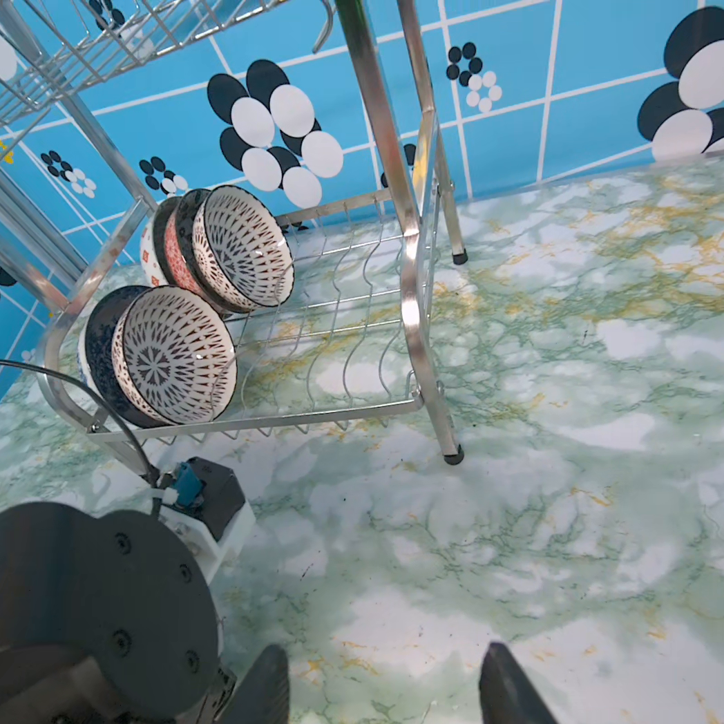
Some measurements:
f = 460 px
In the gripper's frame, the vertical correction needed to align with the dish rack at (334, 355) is 86 mm down.
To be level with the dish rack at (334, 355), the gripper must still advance 397 mm.
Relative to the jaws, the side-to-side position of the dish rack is 42 mm left.
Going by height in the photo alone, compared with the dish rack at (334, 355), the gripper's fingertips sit lower.
